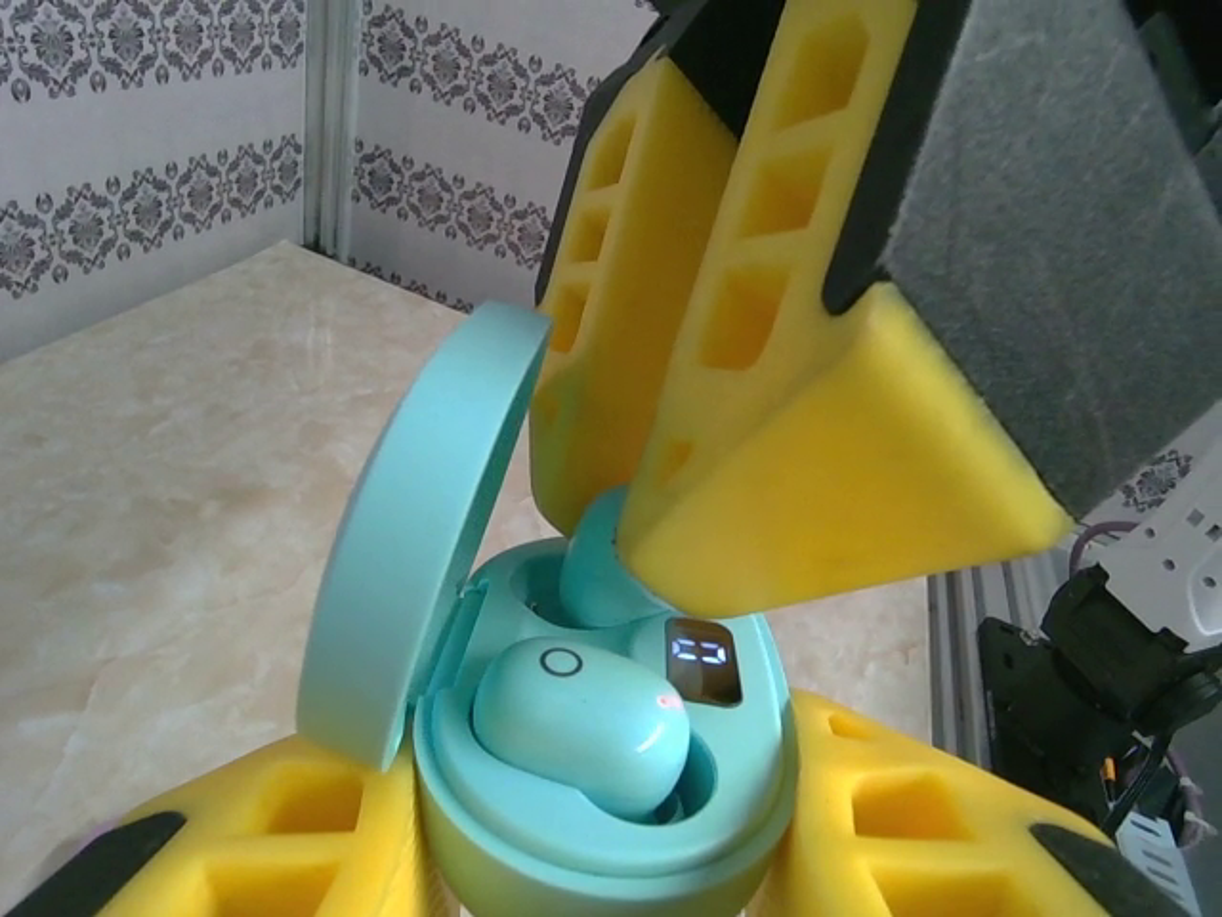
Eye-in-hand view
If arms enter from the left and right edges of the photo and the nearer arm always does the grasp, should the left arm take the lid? Yes.
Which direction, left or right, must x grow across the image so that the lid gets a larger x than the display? Left.
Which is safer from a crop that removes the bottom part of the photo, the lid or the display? The lid.
